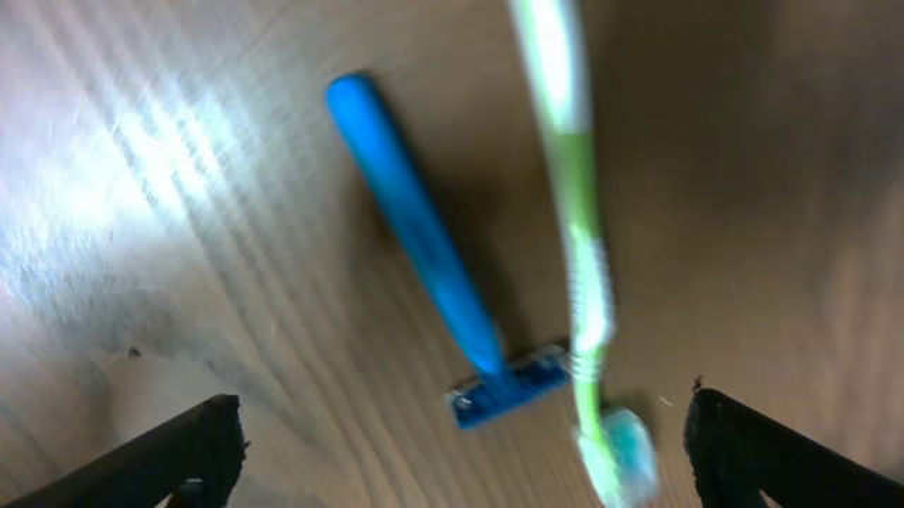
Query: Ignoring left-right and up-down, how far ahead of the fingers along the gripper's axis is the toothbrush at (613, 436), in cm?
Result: About 5.0 cm
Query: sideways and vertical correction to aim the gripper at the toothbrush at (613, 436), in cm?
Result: Right: 5.9 cm, then down: 6.1 cm
